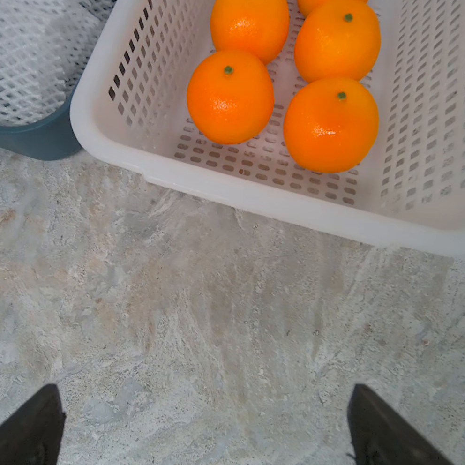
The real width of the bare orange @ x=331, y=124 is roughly 7.3 centimeters.
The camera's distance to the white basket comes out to 22.4 centimeters.
